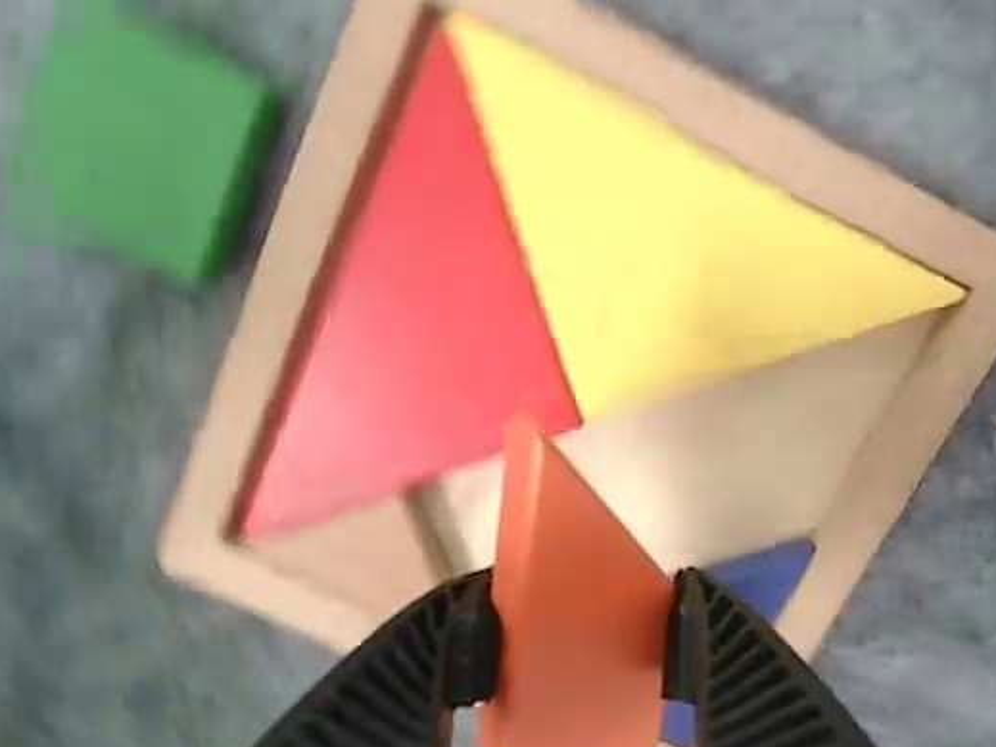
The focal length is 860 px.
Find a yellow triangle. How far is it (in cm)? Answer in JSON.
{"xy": [680, 269], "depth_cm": 14.9}
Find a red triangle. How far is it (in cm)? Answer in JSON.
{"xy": [428, 350], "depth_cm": 15.2}
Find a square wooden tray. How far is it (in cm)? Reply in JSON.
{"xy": [818, 442], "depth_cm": 16.1}
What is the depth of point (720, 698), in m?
0.101
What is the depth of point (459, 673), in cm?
10.7
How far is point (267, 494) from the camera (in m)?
0.161
